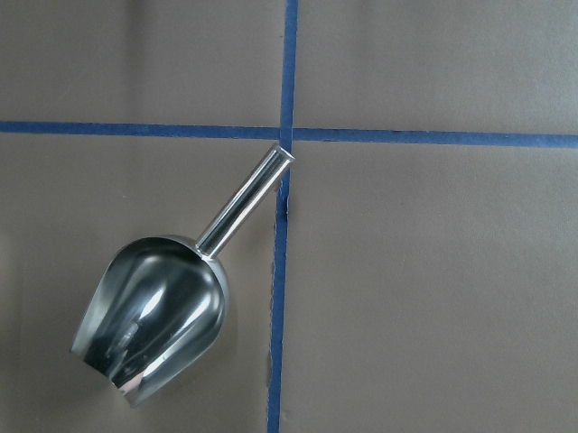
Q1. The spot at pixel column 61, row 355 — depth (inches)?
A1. ~13.9 inches

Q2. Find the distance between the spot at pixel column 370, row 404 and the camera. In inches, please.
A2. ~13.3 inches

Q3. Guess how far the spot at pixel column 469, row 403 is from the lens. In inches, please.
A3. ~13.1 inches

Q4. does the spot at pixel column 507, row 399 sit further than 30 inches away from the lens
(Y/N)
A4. N

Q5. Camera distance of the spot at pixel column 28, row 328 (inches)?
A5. ~14.0 inches

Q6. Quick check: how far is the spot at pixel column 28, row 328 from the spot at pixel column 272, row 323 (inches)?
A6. ~8.2 inches

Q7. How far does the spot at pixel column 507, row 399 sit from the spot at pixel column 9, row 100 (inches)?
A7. ~19.0 inches

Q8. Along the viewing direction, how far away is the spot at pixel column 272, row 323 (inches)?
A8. ~13.5 inches

